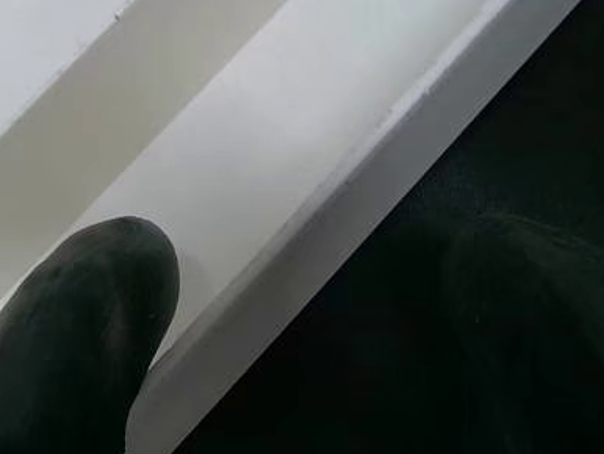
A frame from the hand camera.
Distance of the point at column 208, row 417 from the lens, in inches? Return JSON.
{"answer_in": 4.3}
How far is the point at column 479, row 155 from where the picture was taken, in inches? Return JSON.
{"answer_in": 4.6}
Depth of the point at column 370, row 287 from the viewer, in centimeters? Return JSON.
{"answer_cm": 11.3}
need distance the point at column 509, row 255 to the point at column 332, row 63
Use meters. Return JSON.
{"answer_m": 0.072}
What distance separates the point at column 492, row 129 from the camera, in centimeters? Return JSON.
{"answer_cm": 11.9}
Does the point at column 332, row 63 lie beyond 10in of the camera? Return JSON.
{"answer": false}
